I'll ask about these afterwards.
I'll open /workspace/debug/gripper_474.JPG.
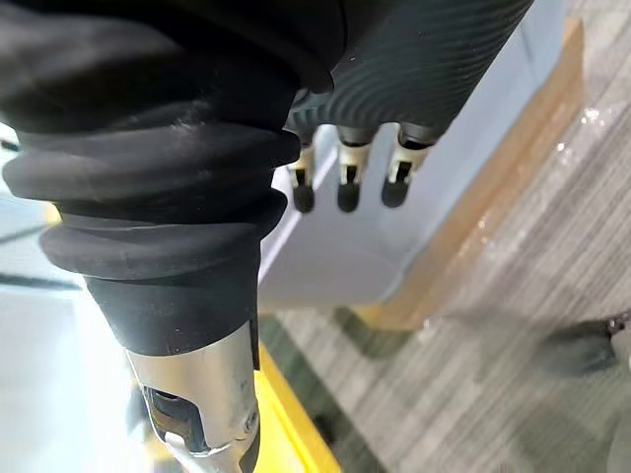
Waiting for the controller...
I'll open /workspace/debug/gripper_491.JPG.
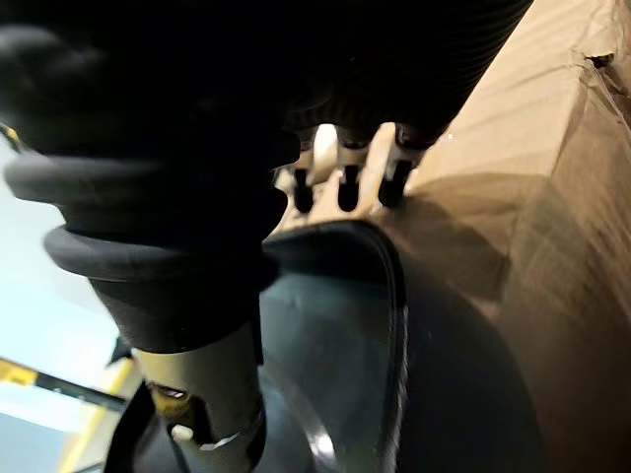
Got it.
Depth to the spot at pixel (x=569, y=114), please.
0.108 m
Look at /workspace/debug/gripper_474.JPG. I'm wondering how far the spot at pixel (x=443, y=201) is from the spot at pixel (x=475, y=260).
0.212 m
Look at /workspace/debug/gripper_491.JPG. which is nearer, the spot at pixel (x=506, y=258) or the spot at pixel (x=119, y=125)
The spot at pixel (x=119, y=125)
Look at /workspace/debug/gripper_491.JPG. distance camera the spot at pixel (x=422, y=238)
0.120 m
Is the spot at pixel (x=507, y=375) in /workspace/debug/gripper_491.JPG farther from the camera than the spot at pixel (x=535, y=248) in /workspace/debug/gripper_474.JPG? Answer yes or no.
No
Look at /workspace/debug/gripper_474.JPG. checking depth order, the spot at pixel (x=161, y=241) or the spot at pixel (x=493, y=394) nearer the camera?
The spot at pixel (x=161, y=241)
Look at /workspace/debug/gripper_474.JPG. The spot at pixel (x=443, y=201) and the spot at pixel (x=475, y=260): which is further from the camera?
The spot at pixel (x=475, y=260)
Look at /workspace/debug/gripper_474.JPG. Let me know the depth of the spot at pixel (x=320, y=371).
0.732 m
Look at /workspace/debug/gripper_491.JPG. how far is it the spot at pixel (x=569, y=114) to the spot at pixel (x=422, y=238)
0.068 m
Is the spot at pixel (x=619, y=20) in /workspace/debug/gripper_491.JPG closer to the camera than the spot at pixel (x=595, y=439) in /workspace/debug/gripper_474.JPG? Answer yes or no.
Yes
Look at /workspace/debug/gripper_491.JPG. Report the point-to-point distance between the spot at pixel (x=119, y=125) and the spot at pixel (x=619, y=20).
0.171 m
